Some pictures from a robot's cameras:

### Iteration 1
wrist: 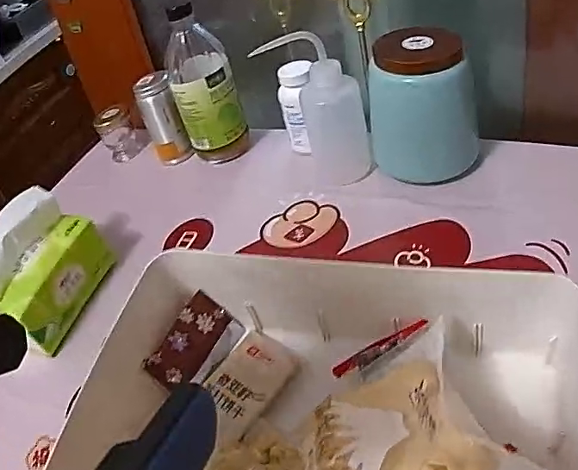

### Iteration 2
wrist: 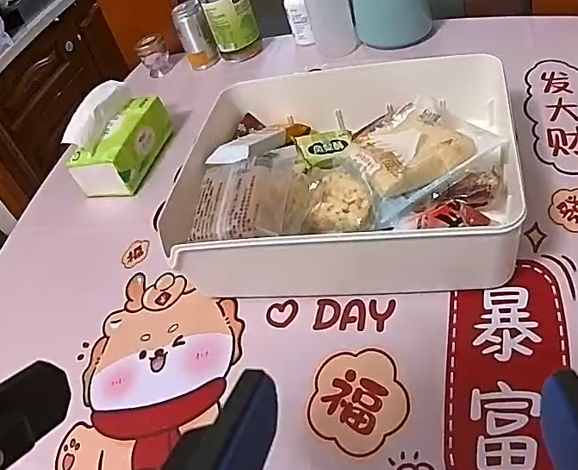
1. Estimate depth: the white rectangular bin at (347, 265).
41.4 cm
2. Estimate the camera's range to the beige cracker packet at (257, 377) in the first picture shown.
38.7 cm
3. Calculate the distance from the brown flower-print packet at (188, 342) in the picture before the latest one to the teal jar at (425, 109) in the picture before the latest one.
28.8 cm
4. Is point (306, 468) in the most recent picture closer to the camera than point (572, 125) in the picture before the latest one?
Yep
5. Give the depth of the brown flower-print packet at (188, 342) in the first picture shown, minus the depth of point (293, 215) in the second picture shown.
-8.0 cm
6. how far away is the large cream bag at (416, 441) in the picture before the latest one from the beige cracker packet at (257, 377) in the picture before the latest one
15.6 cm
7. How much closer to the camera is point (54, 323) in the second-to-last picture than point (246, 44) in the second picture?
32.4 cm
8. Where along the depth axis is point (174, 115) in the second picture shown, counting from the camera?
77.3 cm
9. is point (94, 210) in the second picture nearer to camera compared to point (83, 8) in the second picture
Yep
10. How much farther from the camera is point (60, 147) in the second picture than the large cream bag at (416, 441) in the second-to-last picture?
138.6 cm
